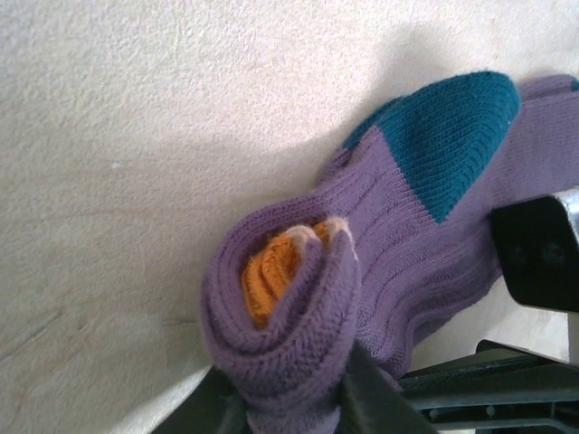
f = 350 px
Prompt: Which is at a greater distance from the camera, the bench near (136,136) or the socks near (398,227)?
Response: socks

Prompt: 30 mm: is the spot at (291,339) farther than that from the camera? (yes/no)
Response: Yes

Prompt: depth of the spot at (462,190)
I need it in mm. Just the number.
Response: 111

Prompt: Depth reading at the spot at (90,203) in mm? Just the number.
Response: 73

Prompt: Estimate the distance between the camera and the spot at (322,280). I need it in mm. Just the number.
Response: 74

